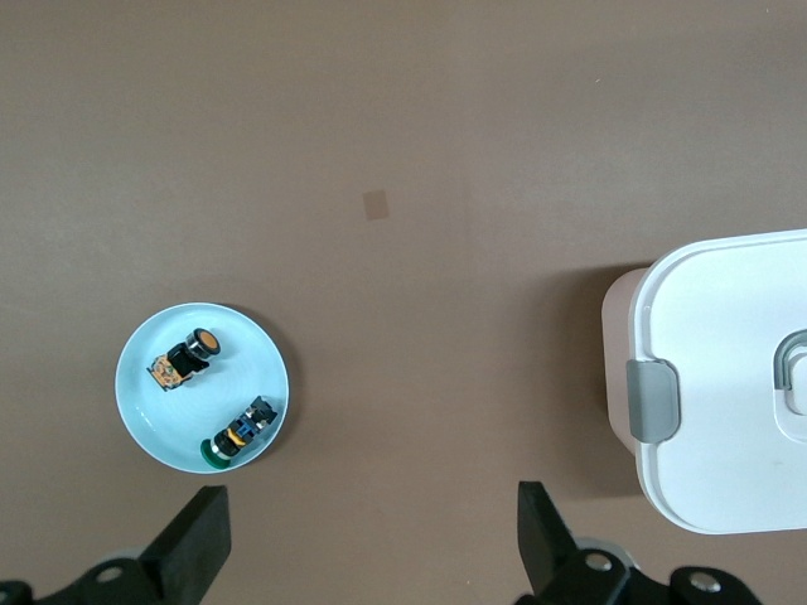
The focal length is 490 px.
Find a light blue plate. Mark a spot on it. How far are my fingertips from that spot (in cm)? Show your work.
Where the fingertips would meet: pixel (376, 492), depth ≈ 16.4 cm
Light blue plate: pixel (169, 422), depth ≈ 53.8 cm
Ahead = object depth - fingertip depth = 53.8 - 16.4 = 37.4 cm
Right of the fingertips ≈ -25.3 cm
Down from the fingertips ≈ 6.5 cm
Total distance = sqrt(ahead^2 + right^2 + down^2) = sqrt(37.4^2 + (-25.3)^2 + 6.5^2) = 45.6 cm
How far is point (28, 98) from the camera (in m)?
0.513
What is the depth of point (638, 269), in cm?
51.6
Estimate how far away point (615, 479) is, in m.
0.537
